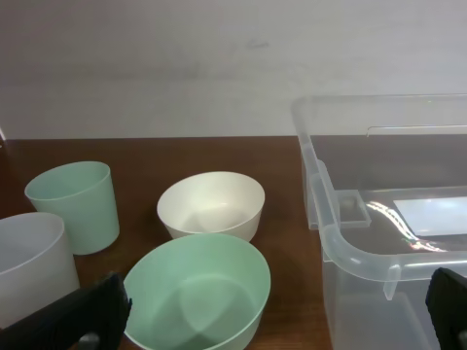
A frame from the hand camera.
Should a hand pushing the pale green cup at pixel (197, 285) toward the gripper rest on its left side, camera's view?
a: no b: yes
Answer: b
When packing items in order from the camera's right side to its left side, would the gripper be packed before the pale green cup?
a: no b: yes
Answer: b
